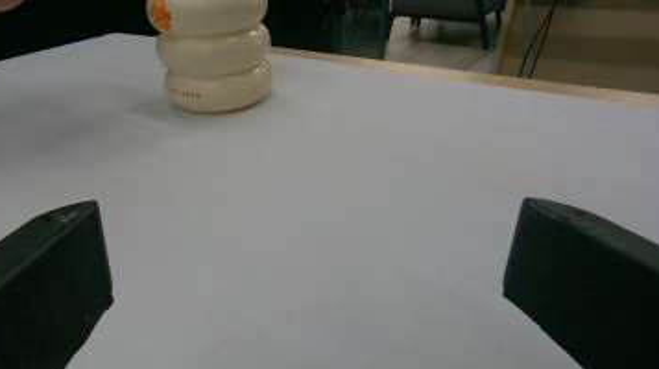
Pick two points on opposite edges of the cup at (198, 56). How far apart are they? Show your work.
True size ≈ 9.2 cm
Endpoints: (159, 56), (266, 56)
Apparent size = 266 - 159 = 107 px
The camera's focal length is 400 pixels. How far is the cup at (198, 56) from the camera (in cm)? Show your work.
Depth = focal length · true size / apparent size = 400 · 9.2 / 107 = 34.4 cm
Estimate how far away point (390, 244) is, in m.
0.205
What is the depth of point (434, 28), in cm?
350.9
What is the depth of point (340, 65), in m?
0.461
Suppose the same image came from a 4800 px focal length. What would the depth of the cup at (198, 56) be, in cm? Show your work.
Depth = focal length · true size / apparent size = 4800 · 9.2 / 107 = 412.7 cm
